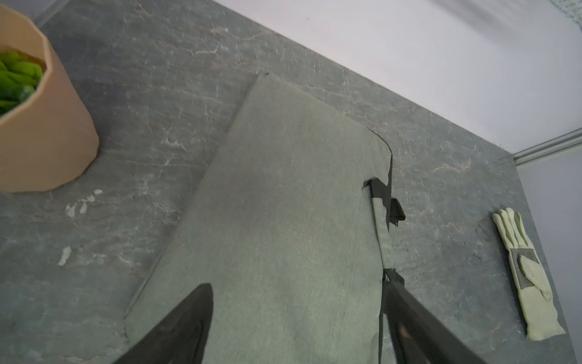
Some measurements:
The grey fabric at (273, 237) - right of the hand or not?
A: No
B: Yes
A

How far is the grey fabric at (273, 237) from me, looking through this camera?
A: 25.8cm
B: 36.2cm
A

